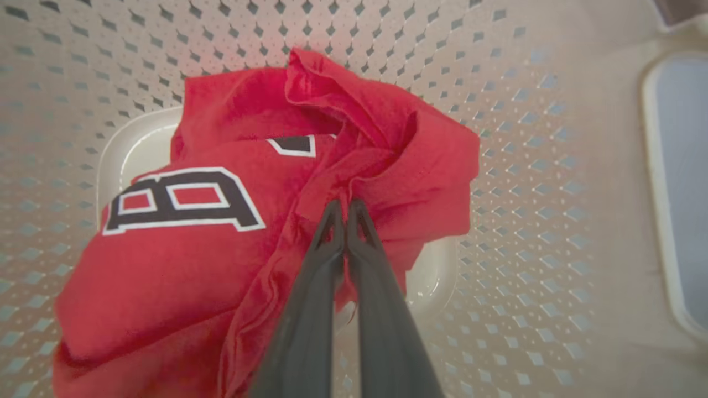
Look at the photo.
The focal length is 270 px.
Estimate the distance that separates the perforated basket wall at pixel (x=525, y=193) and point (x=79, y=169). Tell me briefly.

Estimated: 0.275 m.

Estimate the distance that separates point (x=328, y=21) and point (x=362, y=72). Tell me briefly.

Estimated: 0.041 m.

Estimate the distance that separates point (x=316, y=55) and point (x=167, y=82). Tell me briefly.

Estimated: 0.092 m.

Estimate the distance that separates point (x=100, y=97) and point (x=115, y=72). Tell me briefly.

Estimated: 0.024 m.

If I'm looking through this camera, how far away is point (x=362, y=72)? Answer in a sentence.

Its depth is about 0.173 m.

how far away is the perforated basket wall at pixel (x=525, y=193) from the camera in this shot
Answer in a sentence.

It's about 0.157 m away.

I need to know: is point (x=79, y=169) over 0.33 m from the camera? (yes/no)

No.

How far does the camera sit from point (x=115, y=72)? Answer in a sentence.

I'd estimate 0.144 m.

